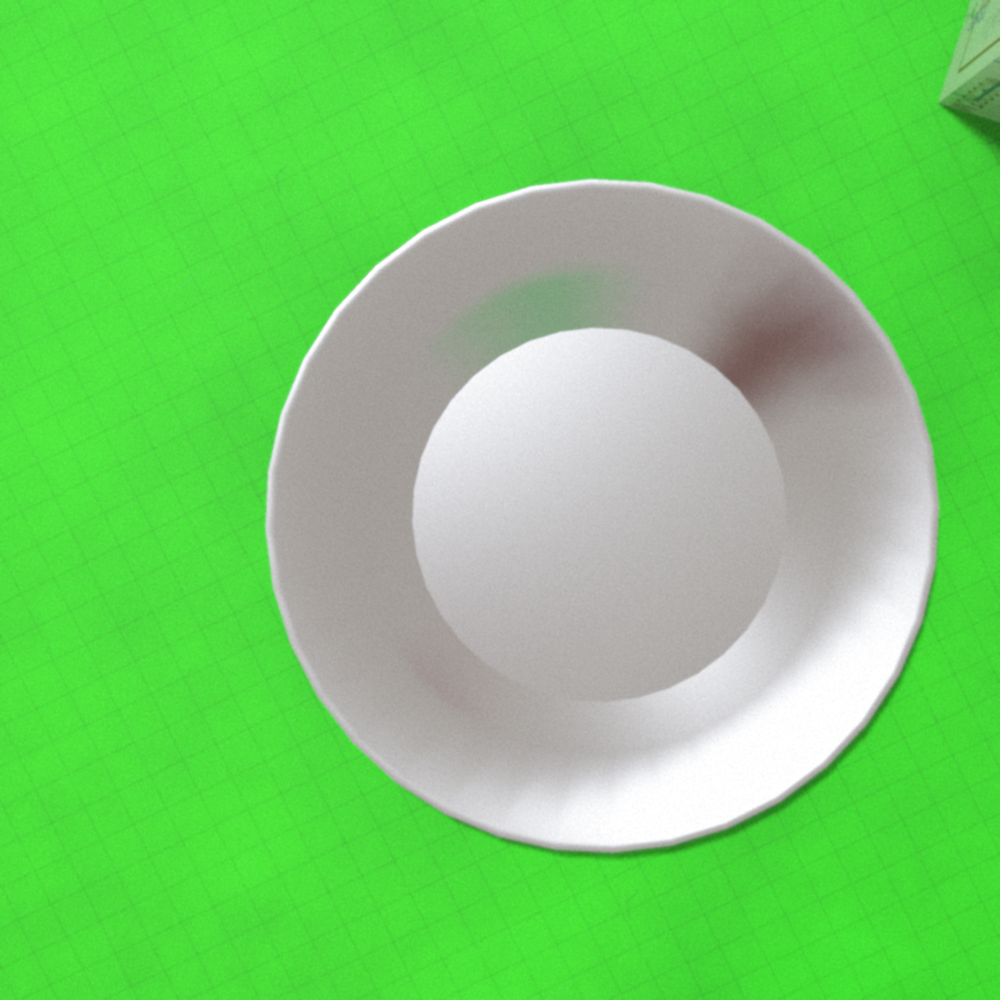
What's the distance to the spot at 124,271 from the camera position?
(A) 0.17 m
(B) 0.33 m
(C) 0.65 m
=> C
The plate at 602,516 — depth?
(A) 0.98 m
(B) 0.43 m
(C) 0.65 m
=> C
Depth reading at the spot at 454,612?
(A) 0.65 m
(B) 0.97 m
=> A
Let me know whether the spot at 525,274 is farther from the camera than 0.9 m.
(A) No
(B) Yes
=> A
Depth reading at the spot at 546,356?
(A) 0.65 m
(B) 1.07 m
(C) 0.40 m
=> A
